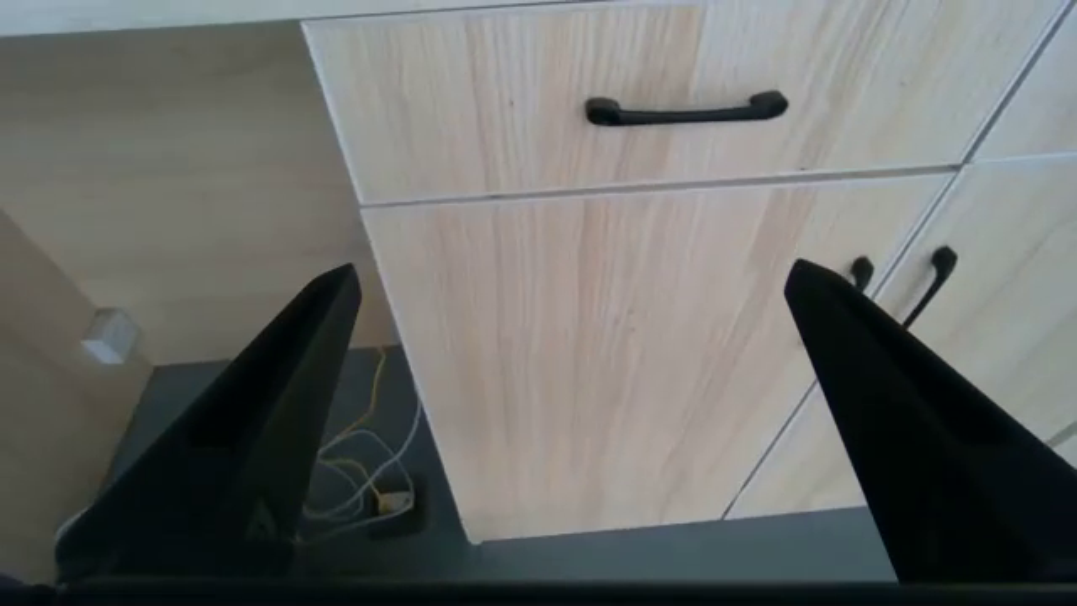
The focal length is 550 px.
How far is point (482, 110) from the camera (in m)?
0.34
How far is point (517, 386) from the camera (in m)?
0.66
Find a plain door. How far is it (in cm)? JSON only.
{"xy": [608, 352], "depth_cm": 62.5}
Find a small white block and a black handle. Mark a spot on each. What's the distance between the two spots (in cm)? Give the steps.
Small white block: at (110, 337), depth ≈ 118.3 cm
Black handle: at (689, 111), depth ≈ 36.3 cm
Difference in the image plane ≈ 104.8 cm
Depth difference = 118.3 - 36.3 = 82.0 cm
Straight-line distance = sqrt(difference in the image plane^2 + depth difference^2) = sqrt(104.8^2 + 82.0^2) = 133.1 cm
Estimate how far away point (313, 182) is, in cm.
100.0
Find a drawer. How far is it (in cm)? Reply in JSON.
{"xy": [504, 101], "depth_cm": 33.9}
